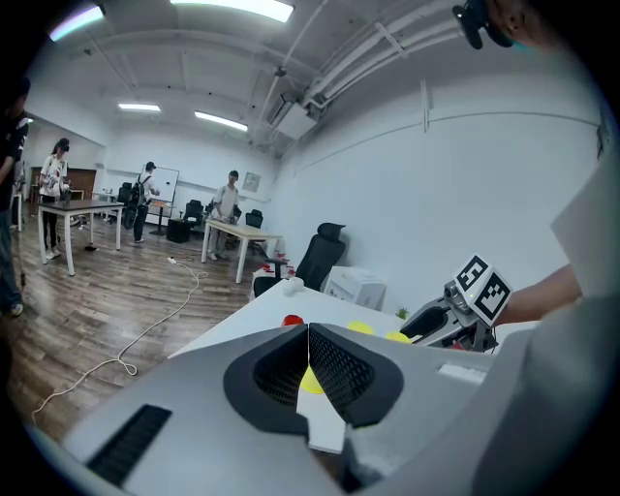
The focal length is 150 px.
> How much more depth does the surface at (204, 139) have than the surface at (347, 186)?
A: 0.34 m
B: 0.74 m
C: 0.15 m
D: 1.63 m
D: 1.63 m
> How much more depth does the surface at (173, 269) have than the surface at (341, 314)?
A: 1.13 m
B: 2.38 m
A: 1.13 m
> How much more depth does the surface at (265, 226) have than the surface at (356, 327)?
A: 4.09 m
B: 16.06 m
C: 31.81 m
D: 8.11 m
A: 4.09 m
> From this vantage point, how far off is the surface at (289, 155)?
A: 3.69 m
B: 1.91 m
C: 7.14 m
A: 3.69 m
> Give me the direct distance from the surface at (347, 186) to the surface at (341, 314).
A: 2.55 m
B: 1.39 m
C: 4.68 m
B: 1.39 m
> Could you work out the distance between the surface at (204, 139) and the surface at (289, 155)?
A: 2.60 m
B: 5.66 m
A: 2.60 m
